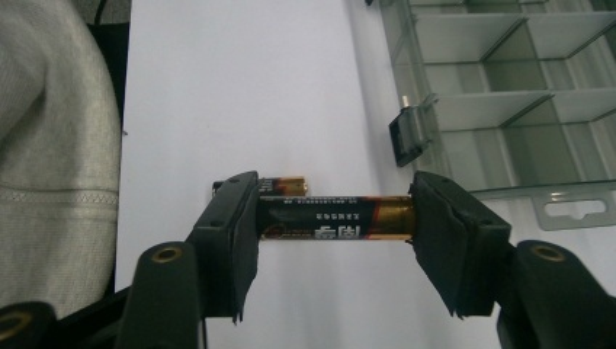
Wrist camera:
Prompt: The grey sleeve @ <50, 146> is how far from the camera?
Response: 21.4 cm

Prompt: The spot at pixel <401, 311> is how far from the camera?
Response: 16.6 cm

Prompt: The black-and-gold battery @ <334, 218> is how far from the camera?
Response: 8.5 cm

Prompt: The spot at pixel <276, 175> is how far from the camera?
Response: 18.3 cm

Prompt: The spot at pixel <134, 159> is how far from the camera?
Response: 18.0 cm

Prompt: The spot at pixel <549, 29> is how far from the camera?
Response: 18.6 cm

